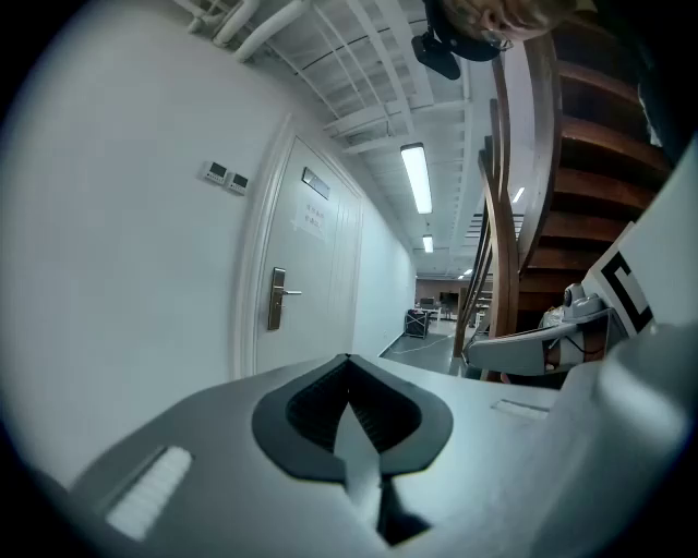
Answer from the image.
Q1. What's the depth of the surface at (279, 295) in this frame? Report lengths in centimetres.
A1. around 83.8 centimetres

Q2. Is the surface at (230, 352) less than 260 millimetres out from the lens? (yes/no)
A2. no

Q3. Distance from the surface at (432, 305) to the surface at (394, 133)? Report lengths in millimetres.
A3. around 4398 millimetres

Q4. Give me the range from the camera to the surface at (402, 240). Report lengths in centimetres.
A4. around 340.3 centimetres

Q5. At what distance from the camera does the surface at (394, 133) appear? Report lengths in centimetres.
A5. around 113.1 centimetres

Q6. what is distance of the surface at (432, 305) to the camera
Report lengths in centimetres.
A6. around 443.4 centimetres

